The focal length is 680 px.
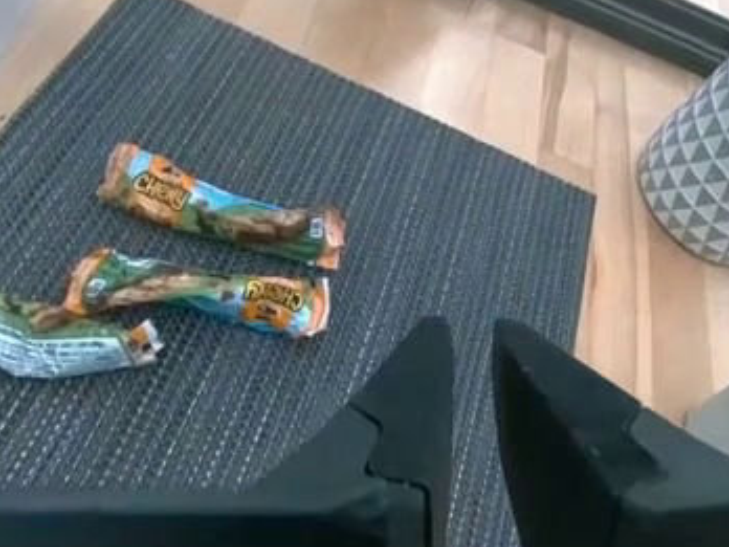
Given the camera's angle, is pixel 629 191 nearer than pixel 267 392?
No

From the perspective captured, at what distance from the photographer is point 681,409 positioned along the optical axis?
0.429 meters

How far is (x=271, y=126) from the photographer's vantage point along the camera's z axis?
439 mm

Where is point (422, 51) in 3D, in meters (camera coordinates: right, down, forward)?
(0.044, -0.170, 0.513)

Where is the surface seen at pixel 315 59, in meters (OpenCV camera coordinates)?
(-0.034, -0.151, 0.478)

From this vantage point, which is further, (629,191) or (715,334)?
(629,191)

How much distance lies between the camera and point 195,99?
0.432m

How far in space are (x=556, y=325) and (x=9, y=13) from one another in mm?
380

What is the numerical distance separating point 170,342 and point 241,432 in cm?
5.9

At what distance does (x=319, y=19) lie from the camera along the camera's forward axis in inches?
19.58

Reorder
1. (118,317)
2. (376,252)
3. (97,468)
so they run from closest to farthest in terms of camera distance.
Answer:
(97,468) < (118,317) < (376,252)

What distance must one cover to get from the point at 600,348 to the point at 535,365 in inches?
14.62

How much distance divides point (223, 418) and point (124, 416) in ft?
0.152

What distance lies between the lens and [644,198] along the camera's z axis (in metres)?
0.510

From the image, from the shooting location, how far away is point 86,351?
0.319 meters

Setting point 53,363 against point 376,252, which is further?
point 376,252

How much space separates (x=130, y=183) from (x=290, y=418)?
15.2 cm

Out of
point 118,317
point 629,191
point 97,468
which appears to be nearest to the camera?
point 97,468

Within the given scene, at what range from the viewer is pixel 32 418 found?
12.66 inches

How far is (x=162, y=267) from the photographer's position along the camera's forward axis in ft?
1.151

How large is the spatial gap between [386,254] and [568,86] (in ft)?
0.801

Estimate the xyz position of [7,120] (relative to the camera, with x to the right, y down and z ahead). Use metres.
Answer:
(-0.201, -0.086, 0.388)

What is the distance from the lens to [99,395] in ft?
1.099
